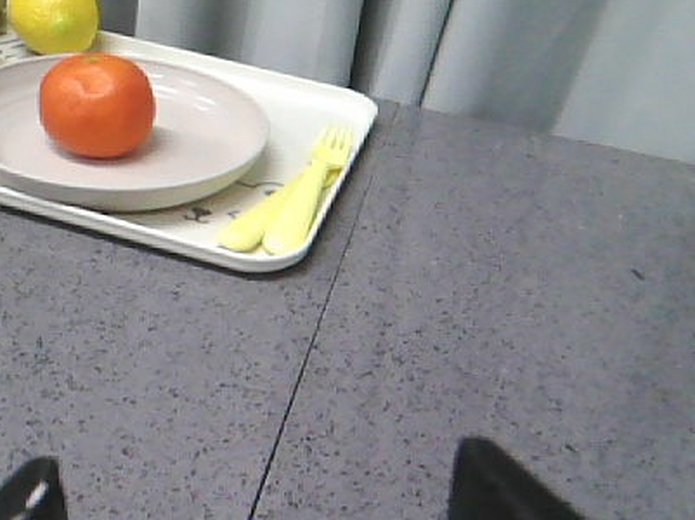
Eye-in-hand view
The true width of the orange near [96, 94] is 6.8 cm.
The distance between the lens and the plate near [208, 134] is 58.3 cm.
